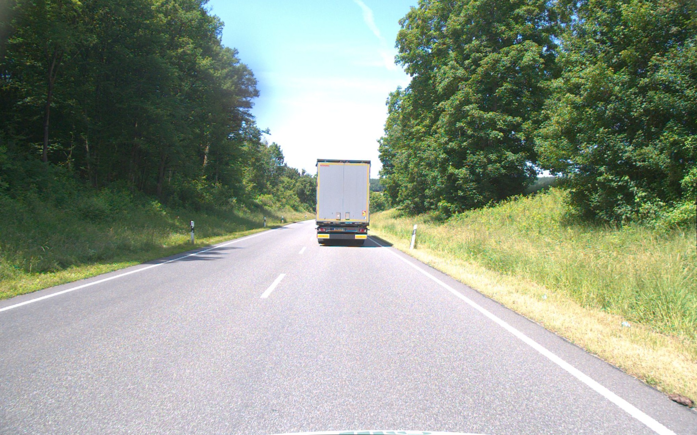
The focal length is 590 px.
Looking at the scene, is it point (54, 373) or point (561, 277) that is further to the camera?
point (561, 277)

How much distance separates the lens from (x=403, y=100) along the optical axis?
46.2 meters

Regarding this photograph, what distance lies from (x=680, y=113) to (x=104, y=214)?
25000 millimetres

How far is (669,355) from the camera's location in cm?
624

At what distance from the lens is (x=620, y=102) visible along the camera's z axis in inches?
718

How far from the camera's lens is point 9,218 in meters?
20.1

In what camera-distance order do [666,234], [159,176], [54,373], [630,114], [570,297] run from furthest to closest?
[159,176] > [630,114] > [666,234] > [570,297] > [54,373]

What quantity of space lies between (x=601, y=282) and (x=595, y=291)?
0.72ft

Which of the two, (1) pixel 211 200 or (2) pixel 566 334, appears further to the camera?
(1) pixel 211 200

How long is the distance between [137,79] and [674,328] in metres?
41.1

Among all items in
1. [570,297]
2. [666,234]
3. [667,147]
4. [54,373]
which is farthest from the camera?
[667,147]

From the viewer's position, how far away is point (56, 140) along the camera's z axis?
42.7 meters

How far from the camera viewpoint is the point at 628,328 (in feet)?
26.2

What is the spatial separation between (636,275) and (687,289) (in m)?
0.79

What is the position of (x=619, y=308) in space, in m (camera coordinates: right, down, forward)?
(4.46, 1.52, 9.85)

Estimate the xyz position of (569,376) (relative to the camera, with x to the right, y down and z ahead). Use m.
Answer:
(2.08, 1.50, 5.65)

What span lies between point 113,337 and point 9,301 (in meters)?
4.02

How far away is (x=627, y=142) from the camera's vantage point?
1884cm

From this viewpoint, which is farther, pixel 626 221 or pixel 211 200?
pixel 211 200

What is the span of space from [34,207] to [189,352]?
18.8 metres

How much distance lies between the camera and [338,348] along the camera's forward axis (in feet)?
22.3

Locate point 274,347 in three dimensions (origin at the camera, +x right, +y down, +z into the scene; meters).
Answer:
(-0.91, 1.47, 6.76)

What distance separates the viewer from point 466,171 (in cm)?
3712
